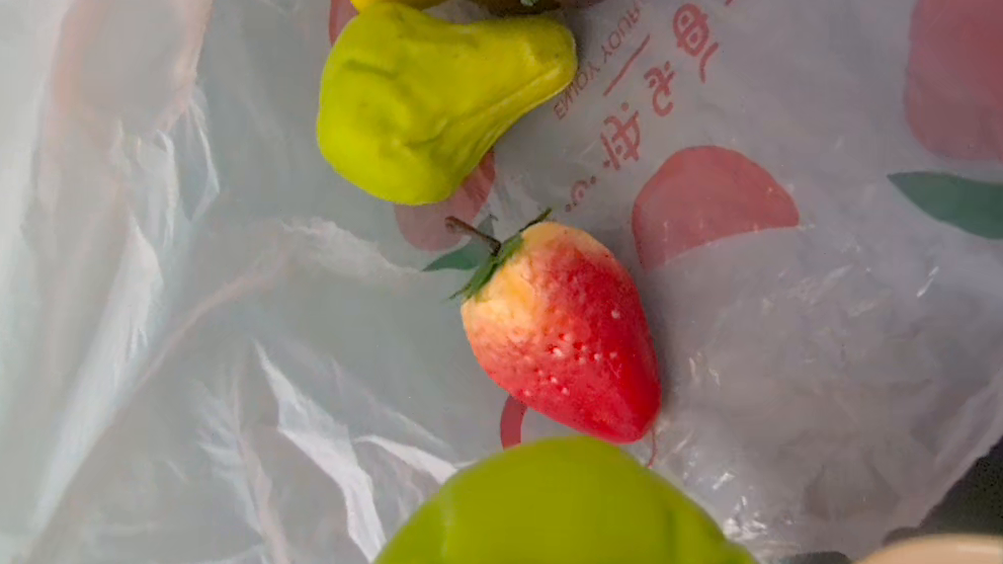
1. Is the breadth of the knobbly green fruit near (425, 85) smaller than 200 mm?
Yes.
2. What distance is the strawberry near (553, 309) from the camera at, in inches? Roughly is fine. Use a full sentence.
In camera coordinates, the strawberry near (553, 309) has a depth of 8 in.
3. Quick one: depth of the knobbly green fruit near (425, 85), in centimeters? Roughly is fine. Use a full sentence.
Along the camera's viewing axis, the knobbly green fruit near (425, 85) is 22 cm out.
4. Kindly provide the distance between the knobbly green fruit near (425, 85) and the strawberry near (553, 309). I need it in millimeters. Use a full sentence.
The 3D distance between the knobbly green fruit near (425, 85) and the strawberry near (553, 309) comes to 82 mm.
